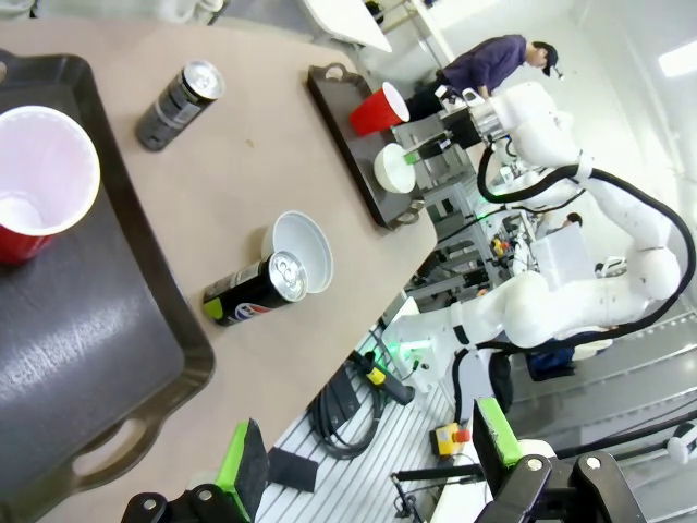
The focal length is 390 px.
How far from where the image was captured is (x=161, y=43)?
46.1cm

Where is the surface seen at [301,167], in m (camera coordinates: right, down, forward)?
(-0.067, -0.176, 0.661)

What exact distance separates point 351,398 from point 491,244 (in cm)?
182.0

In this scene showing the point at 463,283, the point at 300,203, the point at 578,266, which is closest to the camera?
the point at 300,203

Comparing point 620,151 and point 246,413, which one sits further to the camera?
point 620,151

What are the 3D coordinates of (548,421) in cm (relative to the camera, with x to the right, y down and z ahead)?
(231.7, 168.2, 376.3)

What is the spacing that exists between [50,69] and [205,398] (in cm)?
39.8

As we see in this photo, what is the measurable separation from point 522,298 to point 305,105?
0.61 m

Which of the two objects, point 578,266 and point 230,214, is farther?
point 578,266

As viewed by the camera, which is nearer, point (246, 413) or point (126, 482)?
point (126, 482)

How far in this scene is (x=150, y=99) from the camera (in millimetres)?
428

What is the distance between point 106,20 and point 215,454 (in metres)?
0.56

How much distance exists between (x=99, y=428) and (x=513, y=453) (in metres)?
0.34

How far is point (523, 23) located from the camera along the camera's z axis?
3.08 metres

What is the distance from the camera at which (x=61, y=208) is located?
0.26 metres

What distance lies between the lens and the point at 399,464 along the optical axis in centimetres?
87.5

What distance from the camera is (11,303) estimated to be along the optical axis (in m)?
0.25

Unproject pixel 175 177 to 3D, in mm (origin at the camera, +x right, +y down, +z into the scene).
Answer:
(-198, -112, 439)

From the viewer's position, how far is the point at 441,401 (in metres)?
1.14

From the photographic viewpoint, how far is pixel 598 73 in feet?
9.74

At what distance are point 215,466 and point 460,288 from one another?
8.682 ft

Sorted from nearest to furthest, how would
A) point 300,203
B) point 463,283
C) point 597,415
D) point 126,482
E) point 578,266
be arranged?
point 126,482, point 300,203, point 578,266, point 463,283, point 597,415

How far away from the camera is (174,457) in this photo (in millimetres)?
333
